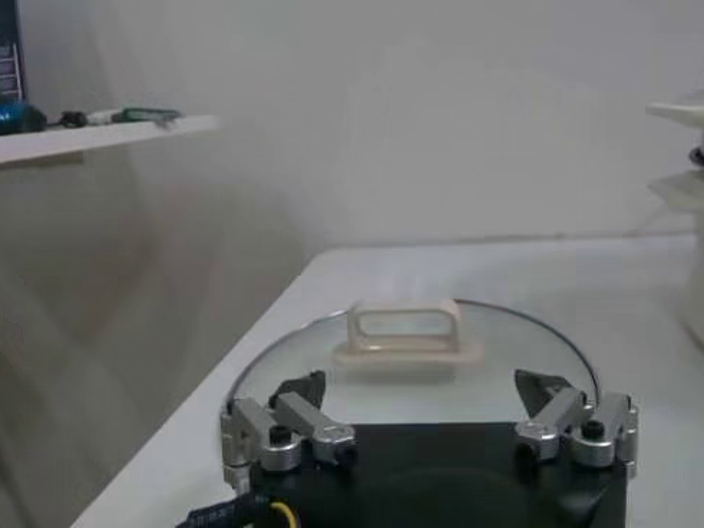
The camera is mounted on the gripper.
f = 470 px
* **the point at [647, 253] distance from viewpoint:** 0.555 meters
* **camera-to-point at [409, 218] distance:** 0.686 meters
* **the point at [112, 98] distance from viewpoint:** 0.729 meters
